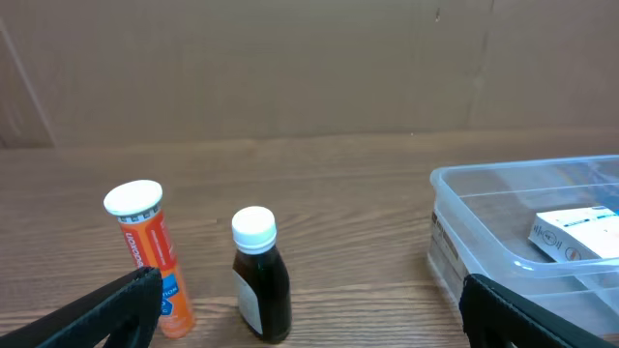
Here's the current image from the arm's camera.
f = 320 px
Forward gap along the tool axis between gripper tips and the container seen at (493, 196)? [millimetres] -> Still 205 mm.
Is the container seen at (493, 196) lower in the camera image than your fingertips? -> No.
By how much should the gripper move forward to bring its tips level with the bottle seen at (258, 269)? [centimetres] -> It's 9.7 cm.
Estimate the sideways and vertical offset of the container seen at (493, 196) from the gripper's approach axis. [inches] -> You'd move 7.3 in to the right and 3.4 in down.
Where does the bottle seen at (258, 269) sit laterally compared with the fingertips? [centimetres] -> 3.6 cm to the left.
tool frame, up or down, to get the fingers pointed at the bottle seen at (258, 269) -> In the gripper's frame, the vertical direction toward the bottle seen at (258, 269) is down.
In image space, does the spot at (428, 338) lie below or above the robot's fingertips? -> The spot at (428, 338) appears below the robot's fingertips in the frame.
